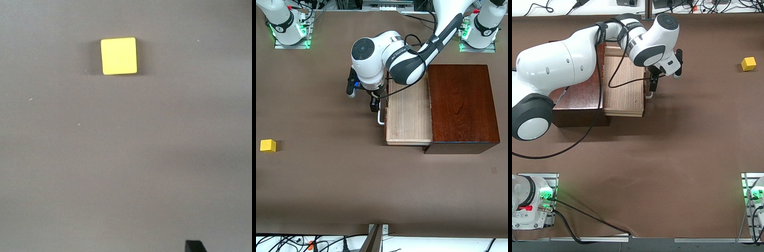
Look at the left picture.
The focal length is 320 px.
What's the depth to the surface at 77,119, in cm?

roughly 53.8 cm

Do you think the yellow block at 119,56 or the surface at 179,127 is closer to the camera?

the yellow block at 119,56

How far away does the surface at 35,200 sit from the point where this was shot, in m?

roughly 0.582 m

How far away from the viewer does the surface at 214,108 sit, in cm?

roughly 53.6 cm

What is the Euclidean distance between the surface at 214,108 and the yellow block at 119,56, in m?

roughly 0.188 m

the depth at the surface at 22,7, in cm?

roughly 48.4 cm

